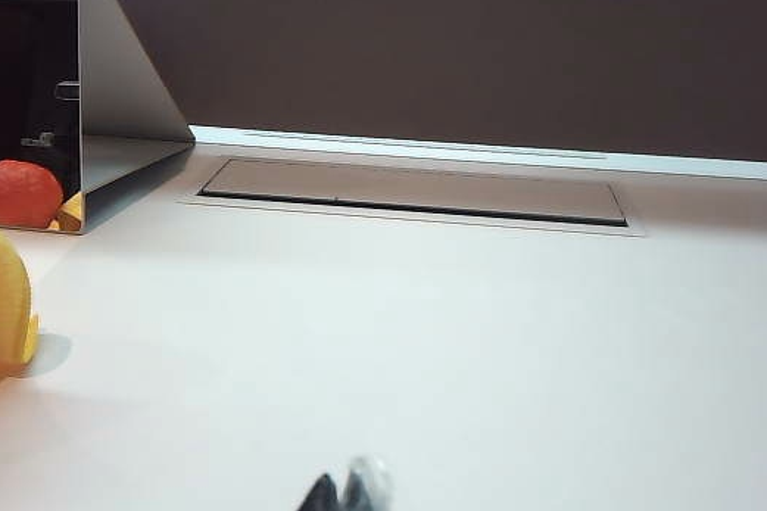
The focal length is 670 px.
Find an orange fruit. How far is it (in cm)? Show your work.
Pixel: (19, 192)
Edge pixels: (16, 225), (23, 162)
Size in the image = √((23 − 16)² + (225 − 162)²) = 63 px
Actual size ≈ 4.8 cm
Distance = focal length × actual size / size in the image = 670 × 4.8 / 63 = 51.0 cm
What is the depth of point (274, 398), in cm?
35.1
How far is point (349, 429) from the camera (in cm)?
33.3
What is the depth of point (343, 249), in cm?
50.4
